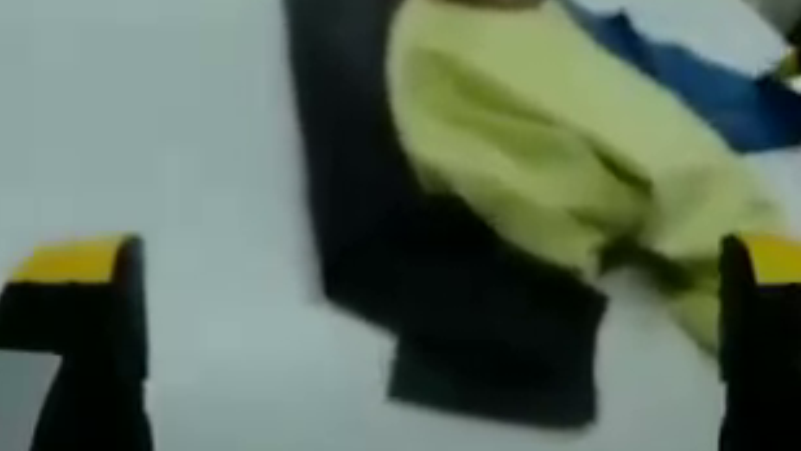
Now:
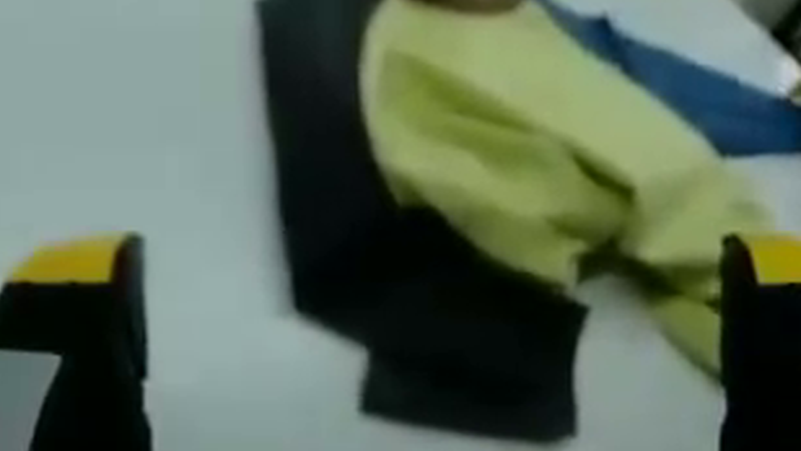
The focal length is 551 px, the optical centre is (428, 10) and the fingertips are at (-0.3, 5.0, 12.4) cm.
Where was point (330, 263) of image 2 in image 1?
[359, 251]
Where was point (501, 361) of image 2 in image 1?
[524, 348]
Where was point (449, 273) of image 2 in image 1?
[478, 261]
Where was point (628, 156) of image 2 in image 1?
[645, 151]
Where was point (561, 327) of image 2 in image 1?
[581, 316]
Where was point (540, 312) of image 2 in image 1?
[561, 300]
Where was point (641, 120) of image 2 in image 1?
[657, 116]
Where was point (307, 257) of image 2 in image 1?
[336, 246]
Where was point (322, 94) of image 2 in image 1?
[350, 87]
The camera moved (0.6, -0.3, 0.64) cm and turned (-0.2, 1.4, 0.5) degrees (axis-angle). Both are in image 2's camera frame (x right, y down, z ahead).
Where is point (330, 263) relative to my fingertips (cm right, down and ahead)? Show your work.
In image 1: (359, 251)
Lens distortion: too large to triangulate
Depth by eye ≈ 18.4 cm
Right of the camera ≈ -3.6 cm
Down from the camera ≈ 9.2 cm
From the fingertips = (right, down, depth) - fingertips = (-3.6, 9.2, 18.4) - (-0.3, 5.0, 12.4) = (-3.3, 4.2, 6.0) cm
Between the fingers? no
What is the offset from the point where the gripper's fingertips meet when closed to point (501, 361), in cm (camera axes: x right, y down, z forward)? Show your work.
In image 1: (524, 348)
Lens distortion: too large to triangulate
Depth by eye ≈ 17.8 cm
Right of the camera ≈ 2.8 cm
Down from the camera ≈ 13.4 cm
From the fingertips = (right, down, depth) - fingertips = (2.8, 13.4, 17.8) - (-0.3, 5.0, 12.4) = (3.1, 8.4, 5.4) cm
Between the fingers? no
